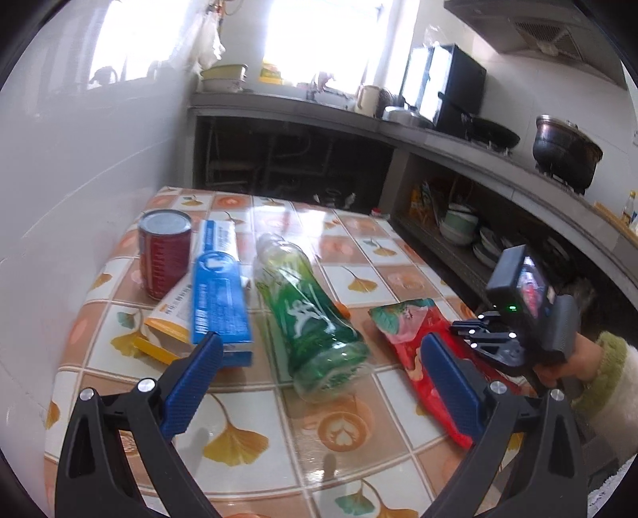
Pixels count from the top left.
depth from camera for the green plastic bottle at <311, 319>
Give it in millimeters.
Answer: 210 mm.
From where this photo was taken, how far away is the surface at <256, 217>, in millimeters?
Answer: 521 mm.
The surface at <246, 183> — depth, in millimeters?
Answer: 1456 mm.
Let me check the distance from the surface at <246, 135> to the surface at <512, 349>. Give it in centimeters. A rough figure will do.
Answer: 157 cm.
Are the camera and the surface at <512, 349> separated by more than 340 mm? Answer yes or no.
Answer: No.
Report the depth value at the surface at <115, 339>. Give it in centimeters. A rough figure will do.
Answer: 19 cm.
